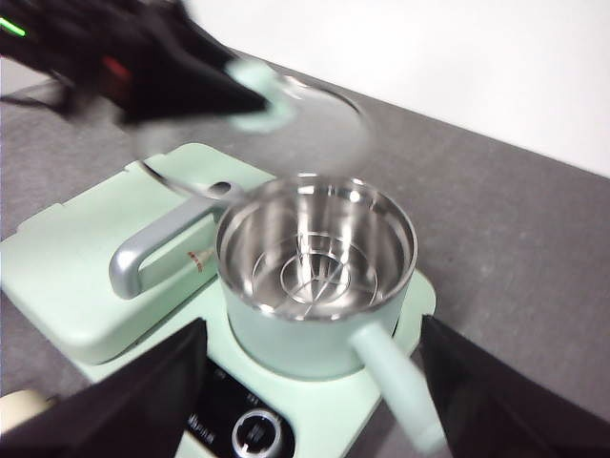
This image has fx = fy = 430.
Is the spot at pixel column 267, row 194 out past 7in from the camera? yes
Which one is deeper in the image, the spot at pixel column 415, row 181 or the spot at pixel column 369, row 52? Of the two, the spot at pixel column 369, row 52 and the spot at pixel column 415, row 181, the farther is the spot at pixel column 369, row 52.
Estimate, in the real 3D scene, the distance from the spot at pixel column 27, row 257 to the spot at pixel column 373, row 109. Taking depth into account, the spot at pixel column 27, row 257 and the spot at pixel column 373, row 109 are 22.7in apart.
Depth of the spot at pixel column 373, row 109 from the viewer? Looking through the camera, the spot at pixel column 373, row 109 is about 30.1in away.
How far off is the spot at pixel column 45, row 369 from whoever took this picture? The photo places the spot at pixel column 45, row 369 at a depth of 15.7in.
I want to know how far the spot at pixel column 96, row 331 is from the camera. The distance between the lens and the spot at pixel column 96, row 331 is 13.1in.
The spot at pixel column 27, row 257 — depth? The camera is separated from the spot at pixel column 27, row 257 by 15.1in.
